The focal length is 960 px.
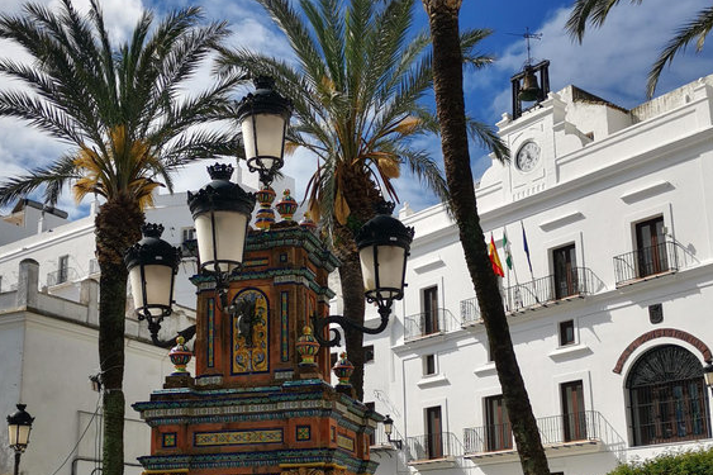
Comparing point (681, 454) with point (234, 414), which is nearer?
point (234, 414)

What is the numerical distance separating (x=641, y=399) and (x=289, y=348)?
19.9m

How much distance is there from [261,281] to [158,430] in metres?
1.41

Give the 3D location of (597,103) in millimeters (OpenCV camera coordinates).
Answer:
(7965, -4439, 32147)

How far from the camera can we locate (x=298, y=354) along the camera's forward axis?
24.2 ft

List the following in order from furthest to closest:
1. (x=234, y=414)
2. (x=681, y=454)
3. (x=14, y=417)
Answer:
(x=681, y=454) → (x=14, y=417) → (x=234, y=414)

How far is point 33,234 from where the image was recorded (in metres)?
51.7

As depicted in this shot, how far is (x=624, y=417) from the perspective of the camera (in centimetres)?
2530

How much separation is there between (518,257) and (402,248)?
868 inches

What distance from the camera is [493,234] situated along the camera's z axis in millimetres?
30408

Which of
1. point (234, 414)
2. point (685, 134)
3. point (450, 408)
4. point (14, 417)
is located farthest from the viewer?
point (450, 408)

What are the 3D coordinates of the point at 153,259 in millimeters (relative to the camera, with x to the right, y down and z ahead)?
(-1722, 183, 8143)

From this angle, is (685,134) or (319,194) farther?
(685,134)

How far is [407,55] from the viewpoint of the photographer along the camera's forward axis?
19041 millimetres

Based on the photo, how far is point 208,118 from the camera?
732 inches

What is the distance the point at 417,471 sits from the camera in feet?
101

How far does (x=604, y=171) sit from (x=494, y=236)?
4.45 metres

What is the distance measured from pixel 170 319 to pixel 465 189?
1946cm

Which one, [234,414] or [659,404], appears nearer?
[234,414]

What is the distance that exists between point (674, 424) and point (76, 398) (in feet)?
50.9

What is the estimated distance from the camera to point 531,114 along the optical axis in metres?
30.2

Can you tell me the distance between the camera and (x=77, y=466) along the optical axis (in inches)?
975

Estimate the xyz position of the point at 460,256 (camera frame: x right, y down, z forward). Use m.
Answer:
(3.39, 0.62, 31.45)
